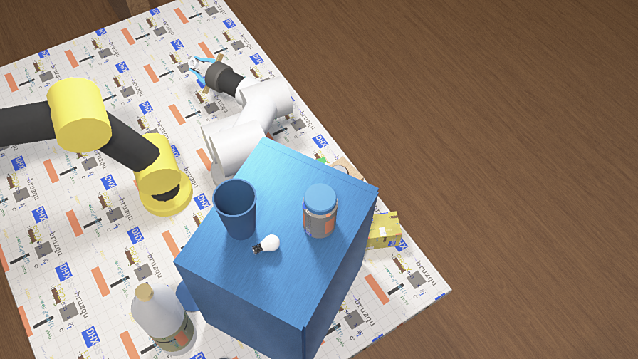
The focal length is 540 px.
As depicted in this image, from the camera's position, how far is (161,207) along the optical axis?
4.550 ft

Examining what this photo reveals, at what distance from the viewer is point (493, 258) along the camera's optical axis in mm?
2243

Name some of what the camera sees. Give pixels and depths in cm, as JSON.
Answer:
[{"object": "jar", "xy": [320, 210], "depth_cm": 89.3}, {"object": "bottle", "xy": [164, 318], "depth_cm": 103.1}, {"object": "cup", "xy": [236, 203], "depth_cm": 96.6}, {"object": "bulb", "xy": [267, 244], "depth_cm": 94.7}]

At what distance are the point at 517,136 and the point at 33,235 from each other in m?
2.095

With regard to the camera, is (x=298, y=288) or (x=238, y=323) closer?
(x=298, y=288)

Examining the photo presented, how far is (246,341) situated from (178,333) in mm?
163

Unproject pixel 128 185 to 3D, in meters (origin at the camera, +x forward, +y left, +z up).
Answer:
(1.459, 0.518, -0.016)

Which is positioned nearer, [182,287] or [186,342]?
[186,342]

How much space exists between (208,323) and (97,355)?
0.258 m

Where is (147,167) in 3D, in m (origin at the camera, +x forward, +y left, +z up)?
(1.252, 0.399, 0.027)

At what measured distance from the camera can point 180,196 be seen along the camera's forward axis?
1.405m

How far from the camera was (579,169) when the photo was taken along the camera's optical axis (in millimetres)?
2483

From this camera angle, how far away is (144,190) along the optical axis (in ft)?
4.234

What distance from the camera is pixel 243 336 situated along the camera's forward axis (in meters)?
1.178

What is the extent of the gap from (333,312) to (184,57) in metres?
0.967

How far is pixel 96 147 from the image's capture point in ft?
3.623

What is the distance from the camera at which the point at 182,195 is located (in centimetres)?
140.7

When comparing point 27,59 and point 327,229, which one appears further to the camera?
point 27,59
